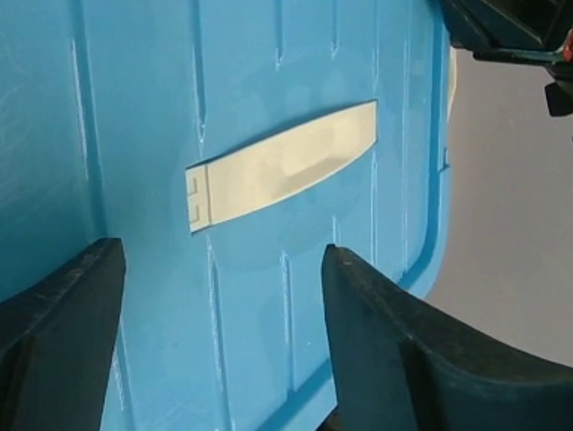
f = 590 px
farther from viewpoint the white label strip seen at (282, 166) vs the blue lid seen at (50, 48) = white label strip
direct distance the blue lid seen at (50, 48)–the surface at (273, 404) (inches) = 6.3
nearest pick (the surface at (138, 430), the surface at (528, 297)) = surface at (138, 430)
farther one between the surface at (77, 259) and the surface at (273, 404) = surface at (273, 404)
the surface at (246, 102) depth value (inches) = 7.3
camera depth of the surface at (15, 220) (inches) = 4.6
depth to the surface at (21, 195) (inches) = 4.6
